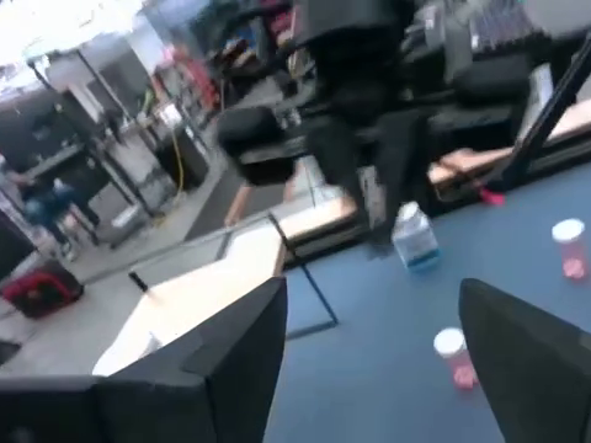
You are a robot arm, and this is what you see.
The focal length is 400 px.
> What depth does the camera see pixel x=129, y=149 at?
438.0 centimeters
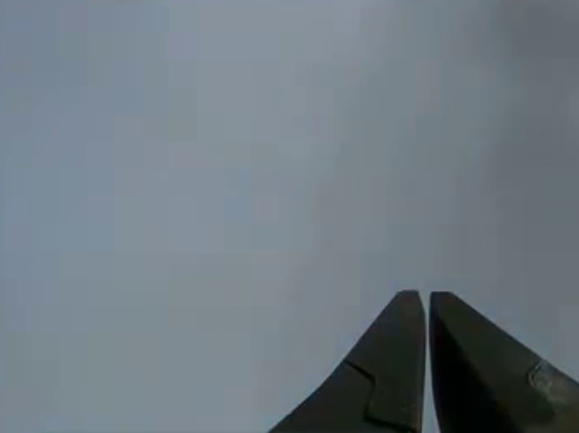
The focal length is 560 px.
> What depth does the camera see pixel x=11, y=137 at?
32.9 centimeters
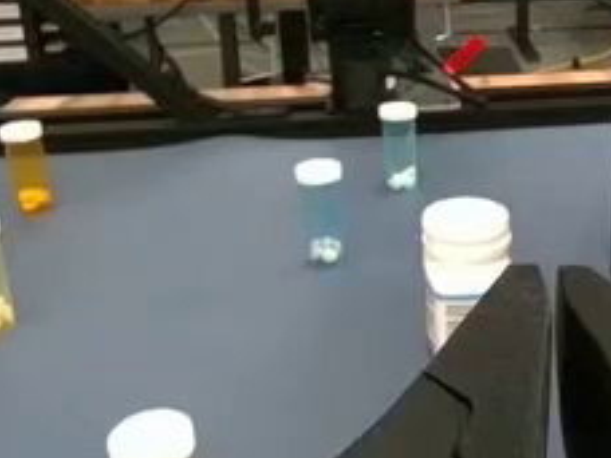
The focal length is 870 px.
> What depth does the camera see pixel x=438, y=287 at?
37.8 centimeters
